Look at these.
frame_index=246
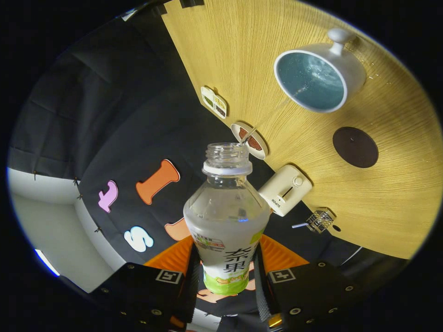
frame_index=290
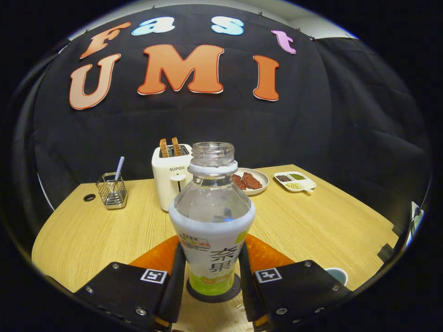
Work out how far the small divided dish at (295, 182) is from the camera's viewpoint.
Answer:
The distance between the lens and the small divided dish at (295, 182) is 21.7 inches.
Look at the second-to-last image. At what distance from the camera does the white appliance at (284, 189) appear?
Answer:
The distance between the lens and the white appliance at (284, 189) is 17.7 inches.
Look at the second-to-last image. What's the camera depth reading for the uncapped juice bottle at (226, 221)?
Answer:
From where the picture was taken, the uncapped juice bottle at (226, 221) is about 3.3 inches away.
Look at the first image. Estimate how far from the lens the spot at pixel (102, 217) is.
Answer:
Measured from the camera, the spot at pixel (102, 217) is 33.9 inches away.
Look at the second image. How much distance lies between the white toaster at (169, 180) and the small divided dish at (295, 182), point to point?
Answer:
The 3D distance between the white toaster at (169, 180) and the small divided dish at (295, 182) comes to 18.3 inches.
